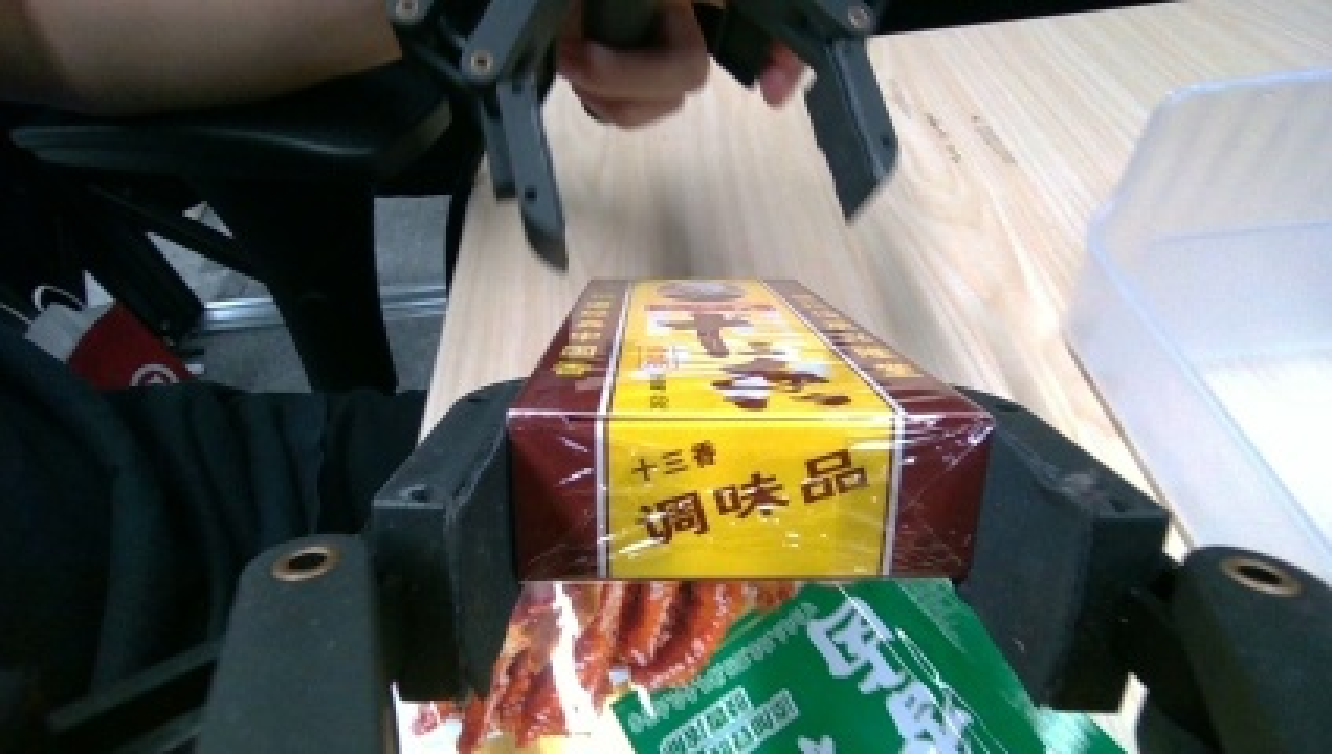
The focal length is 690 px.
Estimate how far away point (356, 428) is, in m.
0.35
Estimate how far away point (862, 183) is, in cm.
17.7
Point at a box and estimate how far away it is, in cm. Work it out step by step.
Position in the image: (749, 457)
Opposite edges: (510, 430), (991, 430)
Apparent size = 991 − 510 = 481 px
Real size ≈ 5.2 cm
Depth = focal length × real size ÷ apparent size = 690 × 5.2 ÷ 481 = 7.5 cm
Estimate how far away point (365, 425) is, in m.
0.36
